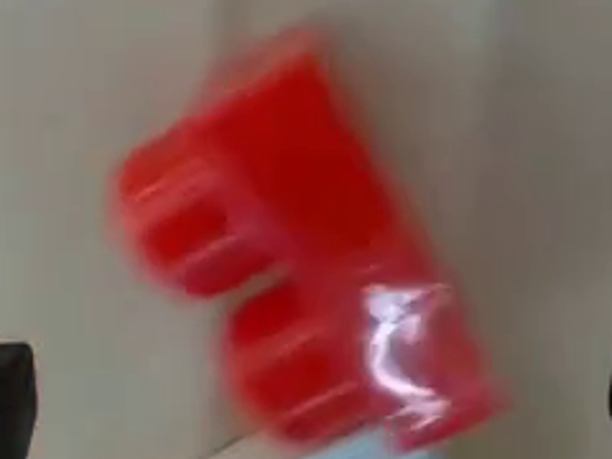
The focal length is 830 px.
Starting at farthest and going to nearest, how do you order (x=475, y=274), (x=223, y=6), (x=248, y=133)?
(x=475, y=274), (x=223, y=6), (x=248, y=133)

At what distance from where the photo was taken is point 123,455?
0.527 feet

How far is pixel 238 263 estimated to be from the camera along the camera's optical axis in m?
0.125

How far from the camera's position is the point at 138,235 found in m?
0.123

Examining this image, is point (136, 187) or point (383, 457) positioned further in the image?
point (383, 457)

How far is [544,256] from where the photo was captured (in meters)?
0.161

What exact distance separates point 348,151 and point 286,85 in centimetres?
1.3

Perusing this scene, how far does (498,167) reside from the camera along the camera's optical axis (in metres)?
0.154

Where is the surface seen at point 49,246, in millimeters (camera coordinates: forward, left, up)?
(145, 46, -3)

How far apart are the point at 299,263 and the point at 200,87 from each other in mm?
40

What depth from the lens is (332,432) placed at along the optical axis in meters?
0.139

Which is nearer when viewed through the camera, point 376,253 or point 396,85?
point 376,253

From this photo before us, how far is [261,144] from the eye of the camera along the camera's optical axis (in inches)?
4.46

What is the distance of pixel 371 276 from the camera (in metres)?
0.122

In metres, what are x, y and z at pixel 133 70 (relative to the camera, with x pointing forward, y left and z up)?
(0.138, 0.029, 0.027)

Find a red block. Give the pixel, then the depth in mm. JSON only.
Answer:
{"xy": [299, 284], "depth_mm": 121}

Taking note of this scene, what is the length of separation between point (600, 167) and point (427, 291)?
5.4 centimetres
